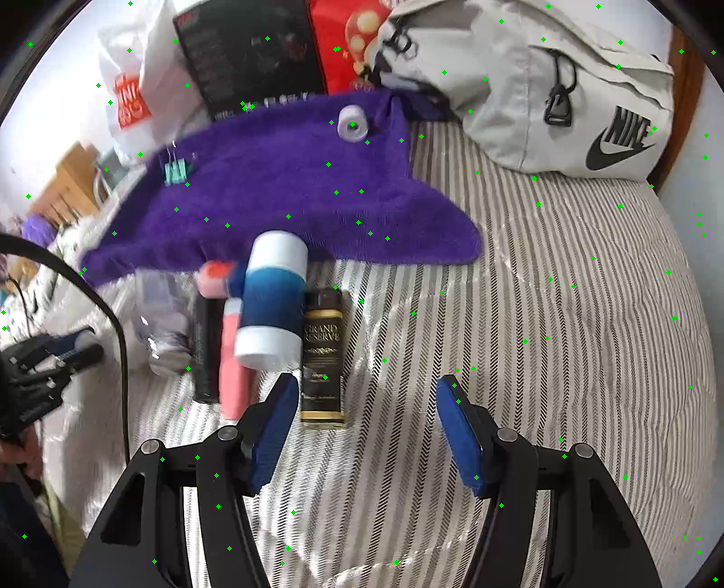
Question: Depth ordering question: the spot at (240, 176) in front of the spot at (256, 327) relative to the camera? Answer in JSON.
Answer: {"answer": false}

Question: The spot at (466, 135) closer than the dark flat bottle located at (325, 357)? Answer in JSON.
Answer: {"answer": false}

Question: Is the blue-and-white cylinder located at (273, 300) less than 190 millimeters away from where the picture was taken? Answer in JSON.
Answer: {"answer": true}

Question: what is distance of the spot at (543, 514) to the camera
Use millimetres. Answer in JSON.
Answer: {"answer_mm": 96}

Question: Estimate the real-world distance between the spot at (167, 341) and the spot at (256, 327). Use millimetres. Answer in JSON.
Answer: {"answer_mm": 70}

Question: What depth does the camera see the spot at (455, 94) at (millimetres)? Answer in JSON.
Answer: {"answer_mm": 177}

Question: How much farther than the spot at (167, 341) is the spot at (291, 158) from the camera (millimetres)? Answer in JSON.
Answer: {"answer_mm": 103}

